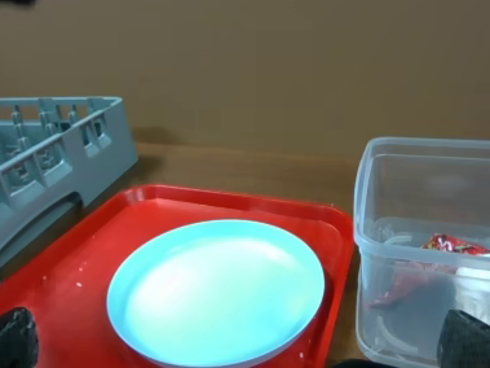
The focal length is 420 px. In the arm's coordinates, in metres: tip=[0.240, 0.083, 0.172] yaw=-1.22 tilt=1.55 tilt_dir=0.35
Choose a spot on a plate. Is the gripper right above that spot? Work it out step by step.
Plate: at (217, 288)
Where the gripper would land: below the image
Gap right in the image ≈ -0.033 m
Gap up in the image ≈ 0.225 m
Image right, in the arm's axes = (cos(yaw), sin(yaw)) = (cos(-1.22), sin(-1.22)) = (0.344, -0.939)
Image up, in the arm's axes = (-sin(yaw), cos(yaw)) = (0.939, 0.344)
Move = gap right × image right + gap up × image up = -0.033 × (0.344, -0.939) + 0.225 × (0.939, 0.344) = (0.200, 0.108) m
Target = tip + move = (0.240, 0.083) + (0.200, 0.108) = (0.440, 0.191) m
Distance to move = √(0.200² + 0.108²) = 0.227 m
Lined up (within 0.02 m)? 0.227 ≥ 0.02, so no
